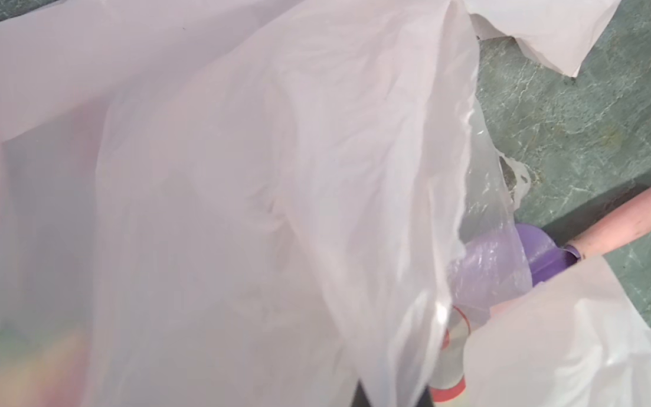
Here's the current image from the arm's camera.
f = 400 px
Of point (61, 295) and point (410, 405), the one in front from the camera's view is point (410, 405).
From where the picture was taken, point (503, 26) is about twenty-six centimetres away.
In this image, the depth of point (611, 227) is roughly twenty-six centimetres.
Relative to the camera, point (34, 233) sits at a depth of twenty-nine centimetres.
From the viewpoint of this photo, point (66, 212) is twenty-nine centimetres away.
